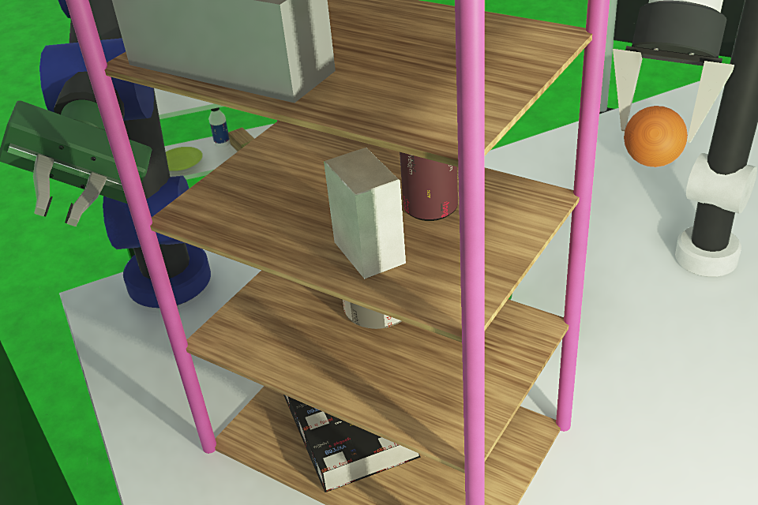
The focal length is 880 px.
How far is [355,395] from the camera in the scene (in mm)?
896

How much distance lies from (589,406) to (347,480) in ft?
1.035

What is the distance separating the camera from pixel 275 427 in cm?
109.2

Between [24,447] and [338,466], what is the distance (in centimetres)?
49.7

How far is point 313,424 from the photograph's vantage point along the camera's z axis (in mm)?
1043

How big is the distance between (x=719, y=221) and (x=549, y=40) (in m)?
0.594

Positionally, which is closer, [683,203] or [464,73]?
[464,73]

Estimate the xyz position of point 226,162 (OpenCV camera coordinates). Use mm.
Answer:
(-166, -98, 950)

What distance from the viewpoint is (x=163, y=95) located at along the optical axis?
9.628ft

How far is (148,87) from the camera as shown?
3.512 ft

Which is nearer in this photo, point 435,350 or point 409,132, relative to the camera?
point 409,132

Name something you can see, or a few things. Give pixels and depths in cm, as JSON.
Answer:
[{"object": "box", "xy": [365, 211], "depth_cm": 73.5}]

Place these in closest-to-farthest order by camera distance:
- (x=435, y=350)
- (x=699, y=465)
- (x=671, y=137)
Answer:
(x=671, y=137)
(x=435, y=350)
(x=699, y=465)

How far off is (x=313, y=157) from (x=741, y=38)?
57.4 cm

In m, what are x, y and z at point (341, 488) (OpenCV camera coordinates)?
(-0.043, 0.272, 1.012)

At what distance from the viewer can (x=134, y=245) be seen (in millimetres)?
1248

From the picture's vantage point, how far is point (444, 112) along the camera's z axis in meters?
0.659

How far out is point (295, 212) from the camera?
0.865 meters
